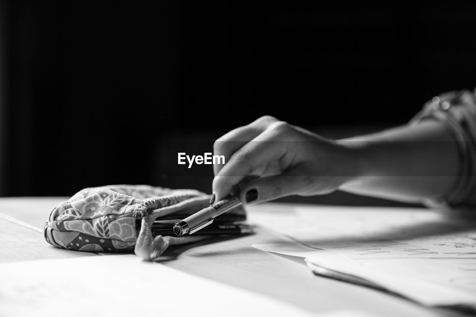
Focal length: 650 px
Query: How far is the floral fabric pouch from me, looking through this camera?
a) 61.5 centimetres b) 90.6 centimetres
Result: a)
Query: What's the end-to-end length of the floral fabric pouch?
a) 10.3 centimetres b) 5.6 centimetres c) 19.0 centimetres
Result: c)
